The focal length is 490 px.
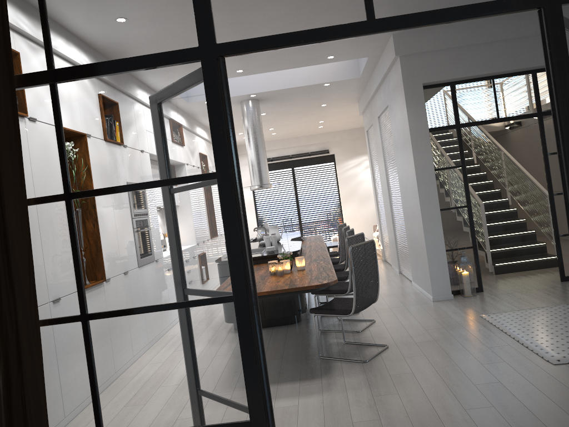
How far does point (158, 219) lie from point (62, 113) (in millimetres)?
604

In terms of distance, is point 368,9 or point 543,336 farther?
point 543,336

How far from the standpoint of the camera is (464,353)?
13.6 ft

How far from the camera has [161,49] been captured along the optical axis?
2.05 m

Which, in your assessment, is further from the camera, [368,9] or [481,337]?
[481,337]

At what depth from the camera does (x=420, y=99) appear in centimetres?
612

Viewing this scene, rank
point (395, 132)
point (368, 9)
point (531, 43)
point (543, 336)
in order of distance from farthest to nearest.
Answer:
1. point (395, 132)
2. point (531, 43)
3. point (543, 336)
4. point (368, 9)

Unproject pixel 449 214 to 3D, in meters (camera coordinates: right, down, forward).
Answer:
(2.11, 0.18, 6.29)

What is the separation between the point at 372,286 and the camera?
14.8ft

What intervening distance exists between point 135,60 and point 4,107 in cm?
55

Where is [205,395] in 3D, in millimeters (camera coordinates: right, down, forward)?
(-329, 810, 2046)

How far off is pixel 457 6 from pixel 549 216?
629 cm

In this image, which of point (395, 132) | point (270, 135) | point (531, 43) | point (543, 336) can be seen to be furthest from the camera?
point (270, 135)

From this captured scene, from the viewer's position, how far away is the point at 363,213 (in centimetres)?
1447

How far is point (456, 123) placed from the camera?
247 inches

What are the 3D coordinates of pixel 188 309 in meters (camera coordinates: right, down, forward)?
(-0.40, 0.45, 2.05)

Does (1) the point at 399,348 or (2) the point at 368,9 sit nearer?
(2) the point at 368,9

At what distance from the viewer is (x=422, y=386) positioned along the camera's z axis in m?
3.59

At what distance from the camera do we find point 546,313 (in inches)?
193

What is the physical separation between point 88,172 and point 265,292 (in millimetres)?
2115

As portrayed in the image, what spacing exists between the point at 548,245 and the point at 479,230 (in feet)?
8.70

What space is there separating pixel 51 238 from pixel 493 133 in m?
12.1

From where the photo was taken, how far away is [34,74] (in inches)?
81.5
